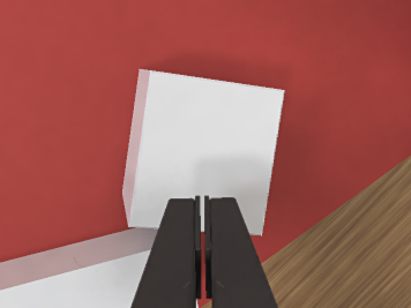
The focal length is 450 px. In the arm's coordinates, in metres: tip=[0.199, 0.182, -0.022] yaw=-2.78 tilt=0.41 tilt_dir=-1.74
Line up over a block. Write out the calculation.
Block: pixel (200, 146)
Going straight down, the gripper lands at: (185, 193)
Offset right in the picture ~ 0.005 m
Offset up in the picture ~ 0.015 m
Picture right, in the arm's axes = (cos(yaw), sin(yaw)) = (cos(-2.78), sin(-2.78)) = (-0.935, -0.354)
Picture up, in the arm's axes = (-sin(yaw), cos(yaw)) = (0.354, -0.935)
Move = offset right * picture right + offset up * picture up = 0.005 * (-0.935, -0.354) + 0.015 * (0.354, -0.935) = (0.001, -0.016) m
Target = tip + move = (0.199, 0.182) + (0.001, -0.016) = (0.200, 0.166) m
Length of the move = sqrt(0.001**2 + (-0.016)**2) = 0.016 m
Lined up before the move (within 0.02 m)? 0.016 < 0.02, so yes
